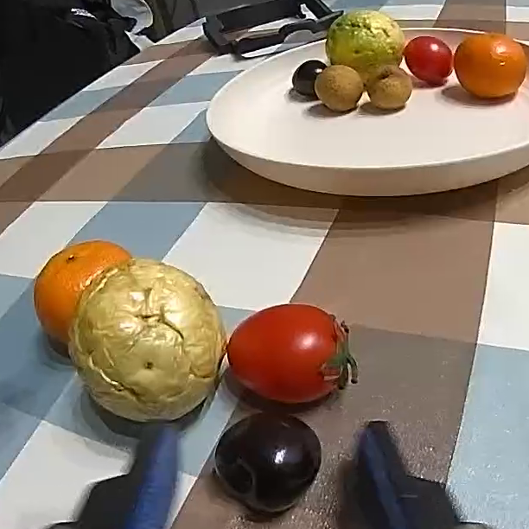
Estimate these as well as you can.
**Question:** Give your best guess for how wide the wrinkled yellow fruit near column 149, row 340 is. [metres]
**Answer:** 0.043 m

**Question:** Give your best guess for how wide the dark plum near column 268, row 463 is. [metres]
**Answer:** 0.025 m

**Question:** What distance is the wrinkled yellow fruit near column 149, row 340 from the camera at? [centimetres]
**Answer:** 13.2 cm

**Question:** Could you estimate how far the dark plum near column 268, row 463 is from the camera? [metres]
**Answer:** 0.121 m

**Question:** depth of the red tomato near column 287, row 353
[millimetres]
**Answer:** 139 mm

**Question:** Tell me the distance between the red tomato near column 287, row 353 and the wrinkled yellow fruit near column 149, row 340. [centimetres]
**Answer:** 3.6 cm

